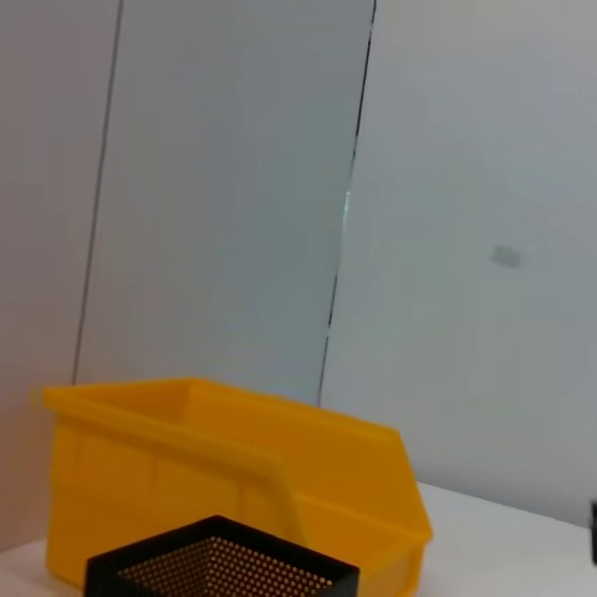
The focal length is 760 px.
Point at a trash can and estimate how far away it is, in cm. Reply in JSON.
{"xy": [233, 486], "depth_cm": 40.8}
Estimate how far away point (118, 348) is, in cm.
58.9
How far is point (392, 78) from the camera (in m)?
0.897
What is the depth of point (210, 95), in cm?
64.5
